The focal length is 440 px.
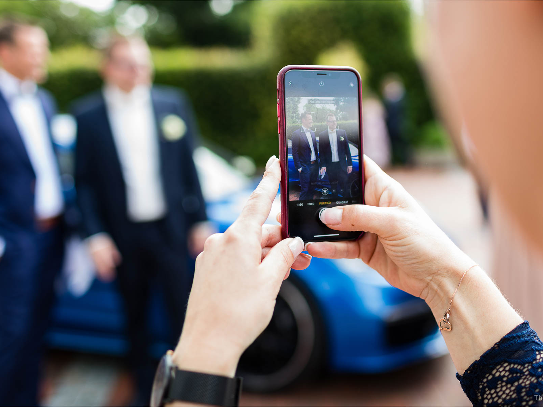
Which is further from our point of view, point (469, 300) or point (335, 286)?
point (335, 286)

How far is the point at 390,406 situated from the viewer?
2.37m

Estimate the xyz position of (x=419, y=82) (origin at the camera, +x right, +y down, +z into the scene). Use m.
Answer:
(3.65, -2.97, 10.64)

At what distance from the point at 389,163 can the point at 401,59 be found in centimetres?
263

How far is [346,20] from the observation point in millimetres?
10091

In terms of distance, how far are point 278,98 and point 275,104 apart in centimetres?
841

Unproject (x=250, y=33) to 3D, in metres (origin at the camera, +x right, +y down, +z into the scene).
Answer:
(-1.01, -8.31, 21.30)

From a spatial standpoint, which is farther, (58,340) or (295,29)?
(295,29)

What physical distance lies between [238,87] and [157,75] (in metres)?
1.92

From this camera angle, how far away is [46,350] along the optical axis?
122 inches

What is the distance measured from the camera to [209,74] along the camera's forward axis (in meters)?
10.1

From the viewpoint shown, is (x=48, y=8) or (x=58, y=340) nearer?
(x=58, y=340)

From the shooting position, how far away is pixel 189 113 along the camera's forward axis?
3.02 m

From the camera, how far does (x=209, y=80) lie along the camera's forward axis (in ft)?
33.1

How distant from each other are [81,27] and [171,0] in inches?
205

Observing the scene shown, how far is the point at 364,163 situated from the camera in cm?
129

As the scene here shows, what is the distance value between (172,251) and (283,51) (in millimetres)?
8322

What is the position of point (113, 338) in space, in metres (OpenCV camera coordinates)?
(-1.02, 0.87, 2.83)

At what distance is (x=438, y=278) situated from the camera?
42.0 inches

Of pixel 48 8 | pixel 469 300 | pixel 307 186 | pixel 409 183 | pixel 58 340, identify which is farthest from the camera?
pixel 48 8

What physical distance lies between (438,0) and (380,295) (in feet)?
6.66

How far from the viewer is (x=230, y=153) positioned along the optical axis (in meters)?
10.3

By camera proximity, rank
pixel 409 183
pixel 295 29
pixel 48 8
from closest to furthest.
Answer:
pixel 409 183, pixel 295 29, pixel 48 8
